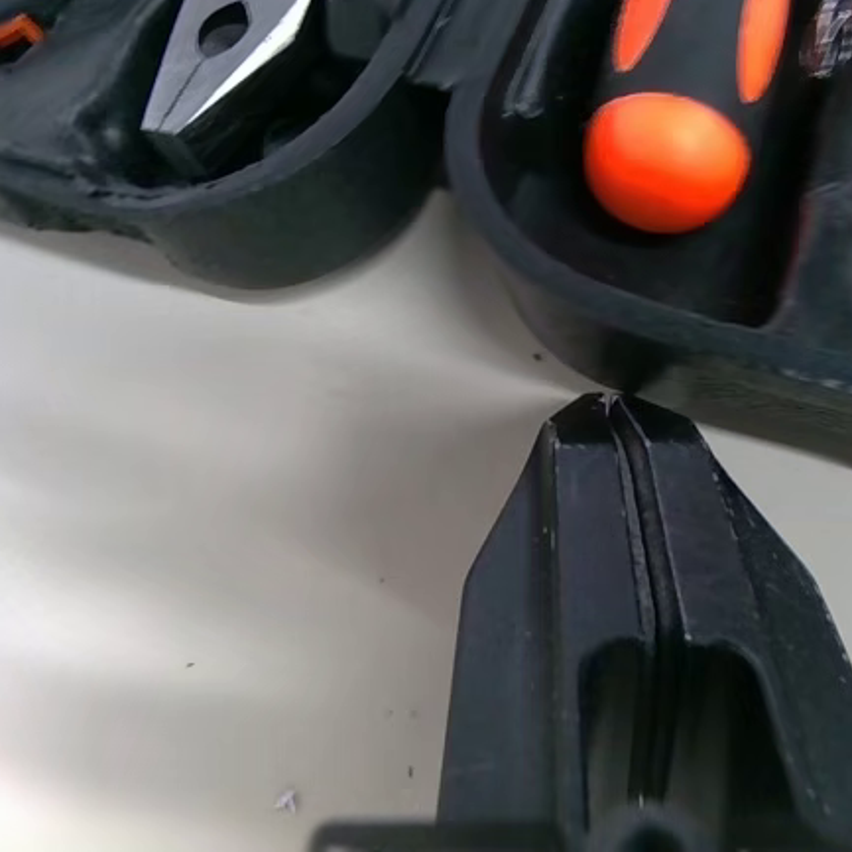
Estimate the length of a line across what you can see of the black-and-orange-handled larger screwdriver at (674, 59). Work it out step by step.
Real size ≈ 2.2 cm
Edges: (610, 43), (772, 84)
Size in pixels = √((772 − 610)² + (84 − 43)²) = 167 px
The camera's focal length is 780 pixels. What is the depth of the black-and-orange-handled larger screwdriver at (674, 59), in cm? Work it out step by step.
Depth = focal length × real size ÷ size in pixels = 780 × 2.2 ÷ 167 = 10.3 cm
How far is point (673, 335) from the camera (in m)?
0.074
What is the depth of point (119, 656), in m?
0.100
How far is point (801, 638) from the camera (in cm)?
6.3
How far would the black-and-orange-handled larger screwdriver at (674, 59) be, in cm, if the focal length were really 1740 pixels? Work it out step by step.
Depth = focal length × real size ÷ size in pixels = 1740 × 2.2 ÷ 167 = 22.9 cm
